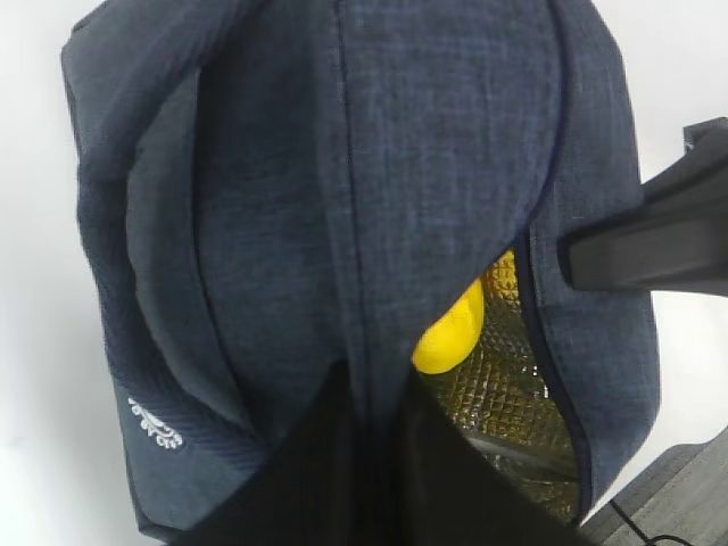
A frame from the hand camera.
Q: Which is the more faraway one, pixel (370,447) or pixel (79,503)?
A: Pixel (79,503).
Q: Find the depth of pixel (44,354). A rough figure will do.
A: 23 centimeters.
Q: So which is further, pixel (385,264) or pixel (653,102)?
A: Pixel (653,102).
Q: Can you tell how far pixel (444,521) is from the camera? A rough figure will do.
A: 7 centimeters.
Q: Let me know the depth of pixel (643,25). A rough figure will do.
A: 35 centimeters.
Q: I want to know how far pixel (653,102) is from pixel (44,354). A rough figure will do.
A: 37 centimeters.
